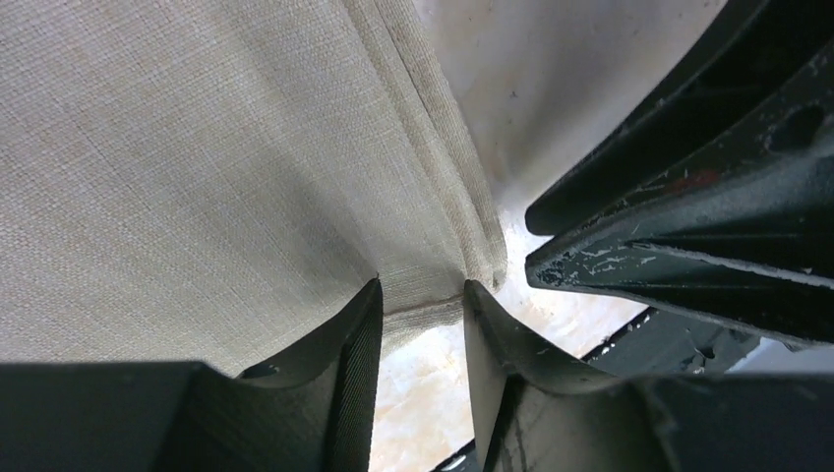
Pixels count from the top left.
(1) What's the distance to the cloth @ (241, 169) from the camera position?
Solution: about 121 millimetres
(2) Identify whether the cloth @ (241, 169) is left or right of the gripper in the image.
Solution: left
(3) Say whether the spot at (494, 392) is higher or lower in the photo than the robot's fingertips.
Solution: lower
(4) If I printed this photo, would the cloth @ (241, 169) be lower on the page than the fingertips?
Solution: no
